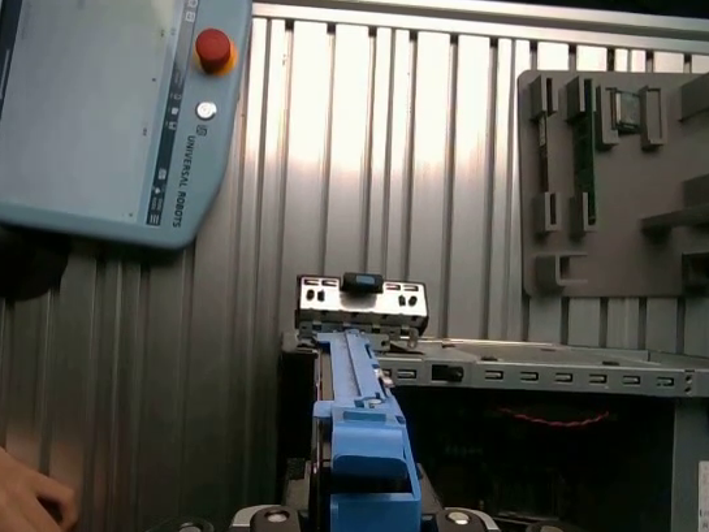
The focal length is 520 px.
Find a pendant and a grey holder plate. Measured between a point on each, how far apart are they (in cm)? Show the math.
Pendant: at (95, 89), depth ≈ 44.2 cm
Grey holder plate: at (628, 185), depth ≈ 49.0 cm
Difference in the image plane ≈ 49.7 cm
Depth difference = 49.0 - 44.2 = 4.8 cm
Distance = √(difference in the image plane² + depth difference²) = √(49.7² + 4.8²) = 49.9 cm
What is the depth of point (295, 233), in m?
0.478
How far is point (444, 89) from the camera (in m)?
0.492
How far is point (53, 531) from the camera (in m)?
0.421
